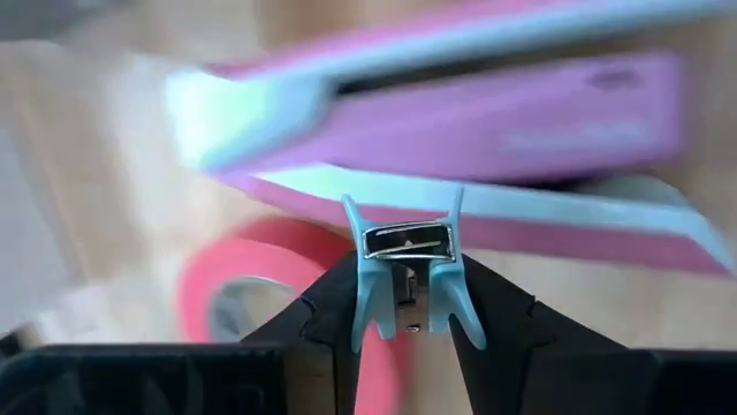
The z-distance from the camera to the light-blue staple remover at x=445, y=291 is 86 mm.
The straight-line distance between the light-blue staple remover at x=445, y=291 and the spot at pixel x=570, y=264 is 77 mm.
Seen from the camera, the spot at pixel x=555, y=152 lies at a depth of 100 mm.
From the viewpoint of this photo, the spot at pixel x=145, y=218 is 218 mm away.
